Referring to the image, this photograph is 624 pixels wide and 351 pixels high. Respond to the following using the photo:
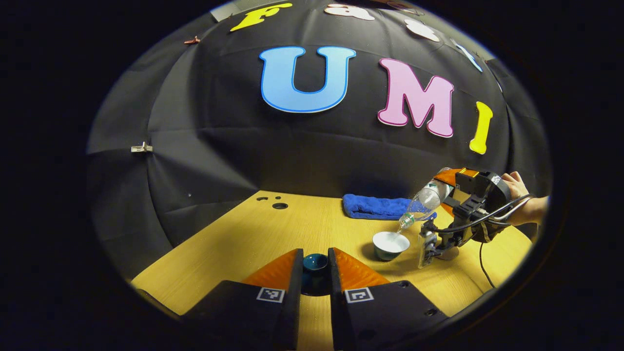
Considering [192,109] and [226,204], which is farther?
[226,204]

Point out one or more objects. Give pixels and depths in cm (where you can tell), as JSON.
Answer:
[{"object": "dark teal teacup lid", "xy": [315, 262], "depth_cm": 11.9}, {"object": "folded blue towel", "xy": [373, 207], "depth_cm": 53.2}, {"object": "cable", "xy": [480, 257]}, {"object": "wooden table", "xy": [243, 243], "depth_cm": 29.0}, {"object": "white-lined teacup", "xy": [391, 243], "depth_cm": 27.9}, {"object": "bottle", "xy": [422, 203]}]

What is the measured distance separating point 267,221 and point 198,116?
54.9 centimetres

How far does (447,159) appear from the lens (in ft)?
1.627

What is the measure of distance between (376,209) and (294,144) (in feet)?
1.260

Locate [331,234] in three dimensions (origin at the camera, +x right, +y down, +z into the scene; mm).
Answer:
(40, 160, 377)

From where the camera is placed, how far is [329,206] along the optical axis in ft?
1.884

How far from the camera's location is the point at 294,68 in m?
0.394

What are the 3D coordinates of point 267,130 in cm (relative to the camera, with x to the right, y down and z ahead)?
(-16.7, -19.2, 51.6)

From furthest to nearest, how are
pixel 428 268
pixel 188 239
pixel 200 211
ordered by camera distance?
1. pixel 200 211
2. pixel 188 239
3. pixel 428 268

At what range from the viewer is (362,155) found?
21.23 inches

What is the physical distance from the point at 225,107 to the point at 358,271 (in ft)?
2.109

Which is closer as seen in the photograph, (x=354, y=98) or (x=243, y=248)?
(x=243, y=248)

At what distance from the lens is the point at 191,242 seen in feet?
0.791

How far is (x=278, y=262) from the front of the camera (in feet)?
0.364

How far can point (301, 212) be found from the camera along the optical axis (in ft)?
1.641

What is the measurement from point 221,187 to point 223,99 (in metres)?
0.420

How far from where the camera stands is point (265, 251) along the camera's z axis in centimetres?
28.0
